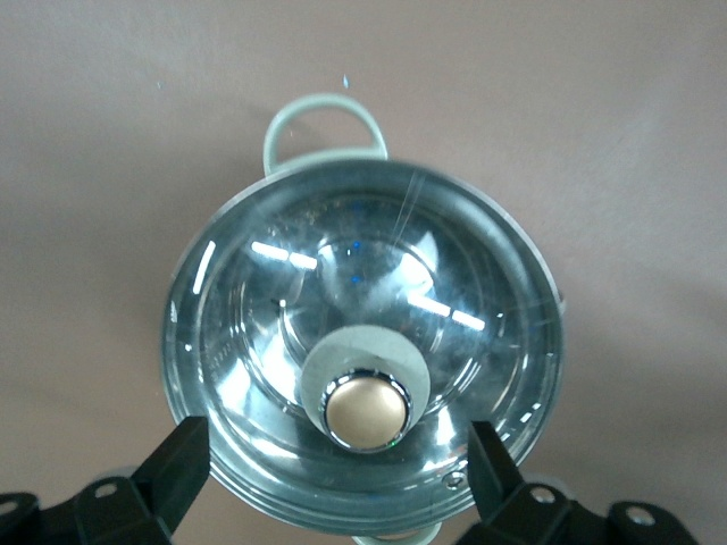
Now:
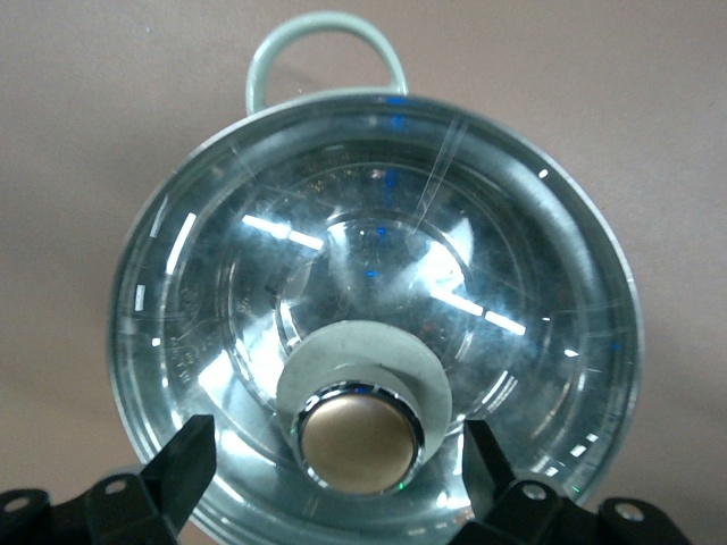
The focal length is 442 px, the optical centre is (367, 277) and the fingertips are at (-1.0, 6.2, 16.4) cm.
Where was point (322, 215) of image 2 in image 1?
[315, 239]
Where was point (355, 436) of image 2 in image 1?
[364, 408]
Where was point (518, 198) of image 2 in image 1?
[472, 228]
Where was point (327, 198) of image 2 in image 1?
[320, 225]
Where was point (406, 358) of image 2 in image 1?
[395, 350]
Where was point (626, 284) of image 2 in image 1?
[550, 289]
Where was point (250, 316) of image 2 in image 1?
[259, 325]
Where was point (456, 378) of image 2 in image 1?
[429, 367]
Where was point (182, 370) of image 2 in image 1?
[212, 371]
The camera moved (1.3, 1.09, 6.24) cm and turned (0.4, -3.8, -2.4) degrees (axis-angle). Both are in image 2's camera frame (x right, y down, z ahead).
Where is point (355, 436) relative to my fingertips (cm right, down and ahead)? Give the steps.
Same point in image 1: (364, 408)
Lens distortion: small
With the camera's turn undone = (364, 408) rotated by (-0.4, 3.8, 2.4) degrees = (388, 412)
Disparity in x = 388 - 355 = 33 px
Pixels from centre = 388 - 367 = 21 px
Depth = (focal length · move right - pixels from centre · move ahead) / disparity = (442 · 1.3 - 21 · 6.24) / 33 = (574.6 - 131.04) / 33 = 443.56 / 33 = 13.4 cm
Right of the camera = (x - centre x) · depth / focal length = (355 - 367) · 13.4 / 442 = -0.4 cm
Down from the camera = (y - centre y) · depth / focal length = (436 - 277) · 13.4 / 442 = 4.8 cm
Offset = (right, down, depth) - fingertips = (-0.4, 4.8, 13.4) - (-1.0, 6.2, 16.4) = (0.6, -1.4, -3.0) cm
Is that point where the fingertips would close? maybe
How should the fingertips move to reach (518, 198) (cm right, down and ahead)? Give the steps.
Same point in image 1: (472, 228)
Lens distortion: small
With the camera's turn undone = (472, 228) rotated by (-0.4, 3.8, 2.4) degrees = (505, 235)
Disparity in y = 235 - 198 = 37 px
Pixels from centre = 235 - 277 = -42 px
Depth = (focal length · move down - pixels from centre · move ahead) / disparity = (442 · 1.09 - (-42) · 6.24) / 37 = (481.78 - (-262.08)) / 37 = 743.86 / 37 = 20.1 cm
Right of the camera = (x - centre x) · depth / focal length = (518 - 367) · 20.1 / 442 = 6.9 cm
Down from the camera = (y - centre y) · depth / focal length = (198 - 277) · 20.1 / 442 = -3.6 cm
Offset = (right, down, depth) - fingertips = (6.9, -3.6, 20.1) - (-1.0, 6.2, 16.4) = (7.9, -9.8, 3.7) cm
Is that point where the fingertips would close? no
